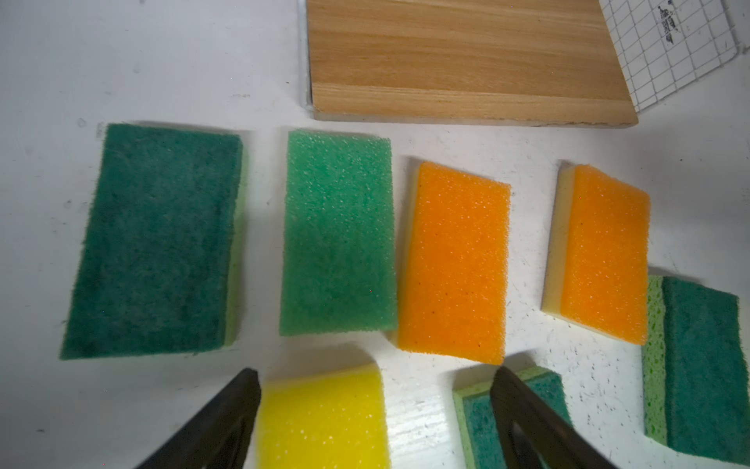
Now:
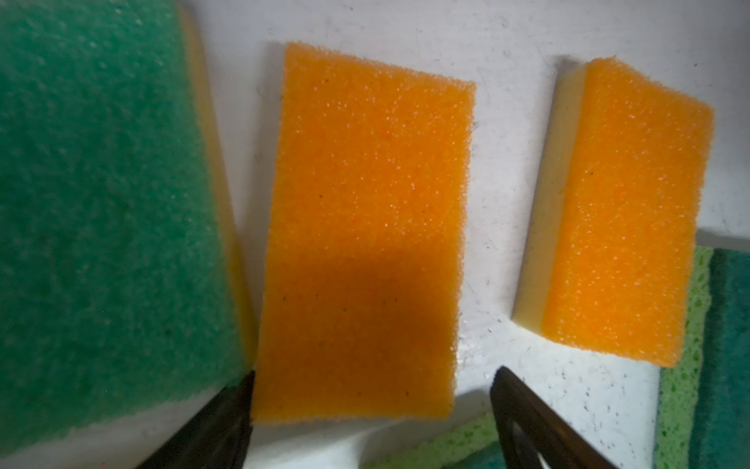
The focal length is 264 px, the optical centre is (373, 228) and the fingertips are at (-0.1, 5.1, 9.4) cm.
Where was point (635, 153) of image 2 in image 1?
[605, 214]
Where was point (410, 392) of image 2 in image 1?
[480, 346]
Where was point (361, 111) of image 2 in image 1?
[455, 194]
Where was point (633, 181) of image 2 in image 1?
[606, 230]
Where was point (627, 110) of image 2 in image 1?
[599, 191]
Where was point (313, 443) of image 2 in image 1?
[427, 369]
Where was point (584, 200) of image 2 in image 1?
[579, 238]
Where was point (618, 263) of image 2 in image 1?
[602, 275]
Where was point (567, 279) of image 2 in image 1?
[573, 281]
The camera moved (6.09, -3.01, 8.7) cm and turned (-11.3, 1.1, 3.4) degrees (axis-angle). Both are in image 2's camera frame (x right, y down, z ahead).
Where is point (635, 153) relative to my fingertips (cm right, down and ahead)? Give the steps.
In image 1: (605, 214)
Lens distortion: small
With the camera's turn undone = (605, 214) rotated by (11.3, -1.1, -3.4) degrees = (601, 147)
Disparity in x = 601 - 635 = -34 px
Pixels from centre = 601 - 373 = 228 px
Depth = (focal length * move right - pixels from centre * move ahead) / disparity = (264 * 6.09 - 228 * 8.7) / (-34) = (1607.76 - 1983.6) / (-34) = -375.84 / (-34) = 11.1 cm
Right of the camera ≈ 11.0 cm
Down from the camera ≈ -3.0 cm
From the fingertips = (right, down, depth) - fingertips = (11.0, -3.0, 11.1) - (-0.1, 5.1, 9.4) = (11.1, -8.1, 1.7) cm
Between the fingers? no
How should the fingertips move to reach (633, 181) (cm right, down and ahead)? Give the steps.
In image 1: (606, 230)
Lens distortion: small
With the camera's turn undone = (606, 230) rotated by (11.3, -1.1, -3.4) degrees = (601, 164)
Disparity in x = 601 - 633 = -32 px
Pixels from centre = 601 - 373 = 228 px
Depth = (focal length * move right - pixels from centre * move ahead) / disparity = (264 * 6.09 - 228 * 8.7) / (-32) = (1607.76 - 1983.6) / (-32) = -375.84 / (-32) = 11.7 cm
Right of the camera ≈ 11.6 cm
Down from the camera ≈ -1.9 cm
From the fingertips = (right, down, depth) - fingertips = (11.6, -1.9, 11.7) - (-0.1, 5.1, 9.4) = (11.7, -7.0, 2.3) cm
Between the fingers? no
